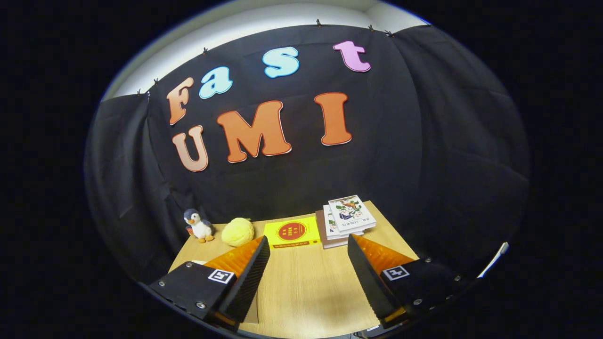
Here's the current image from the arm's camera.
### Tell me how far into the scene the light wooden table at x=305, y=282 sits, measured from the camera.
Roughly 397 millimeters.

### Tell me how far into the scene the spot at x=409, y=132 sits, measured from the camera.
Roughly 723 millimeters.

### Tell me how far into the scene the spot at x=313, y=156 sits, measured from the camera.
Roughly 781 millimeters.

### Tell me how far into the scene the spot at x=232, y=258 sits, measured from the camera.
Roughly 93 millimeters.

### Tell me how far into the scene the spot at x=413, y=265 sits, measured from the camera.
Roughly 63 millimeters.

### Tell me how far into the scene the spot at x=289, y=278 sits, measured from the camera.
Roughly 424 millimeters.

